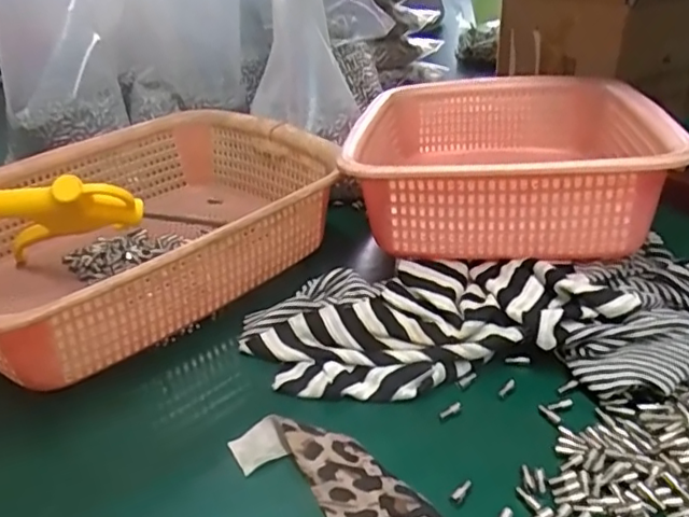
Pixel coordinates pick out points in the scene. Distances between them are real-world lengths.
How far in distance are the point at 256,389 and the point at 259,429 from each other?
4.1cm

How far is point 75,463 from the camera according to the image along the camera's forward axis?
0.362m

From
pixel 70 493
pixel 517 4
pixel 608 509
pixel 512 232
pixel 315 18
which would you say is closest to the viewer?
pixel 608 509

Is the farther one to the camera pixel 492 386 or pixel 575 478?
pixel 492 386

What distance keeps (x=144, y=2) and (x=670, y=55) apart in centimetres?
50.8

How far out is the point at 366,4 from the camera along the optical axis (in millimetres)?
699

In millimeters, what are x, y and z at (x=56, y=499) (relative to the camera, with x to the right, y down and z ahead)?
(-164, 138, 356)

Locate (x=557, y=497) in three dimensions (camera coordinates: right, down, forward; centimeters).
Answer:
(9.7, 10.9, 30.1)

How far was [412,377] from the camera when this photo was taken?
36.5cm

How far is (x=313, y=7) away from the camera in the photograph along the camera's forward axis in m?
0.508

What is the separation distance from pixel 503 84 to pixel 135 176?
358mm

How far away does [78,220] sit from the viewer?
0.419 meters

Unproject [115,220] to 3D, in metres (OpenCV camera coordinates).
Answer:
(-0.156, -0.026, 0.429)

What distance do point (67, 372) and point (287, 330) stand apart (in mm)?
133

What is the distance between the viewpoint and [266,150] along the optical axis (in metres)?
0.533

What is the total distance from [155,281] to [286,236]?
10.7cm

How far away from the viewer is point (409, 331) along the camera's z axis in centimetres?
38.6

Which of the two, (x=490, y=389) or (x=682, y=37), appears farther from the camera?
(x=682, y=37)

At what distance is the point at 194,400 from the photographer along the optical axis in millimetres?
364

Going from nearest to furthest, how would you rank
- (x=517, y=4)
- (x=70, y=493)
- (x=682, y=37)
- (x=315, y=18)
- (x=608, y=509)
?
(x=608, y=509)
(x=70, y=493)
(x=315, y=18)
(x=682, y=37)
(x=517, y=4)

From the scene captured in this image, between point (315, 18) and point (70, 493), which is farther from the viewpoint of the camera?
point (315, 18)

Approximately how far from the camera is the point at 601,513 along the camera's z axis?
0.966 feet

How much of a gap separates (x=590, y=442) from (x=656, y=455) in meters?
0.029
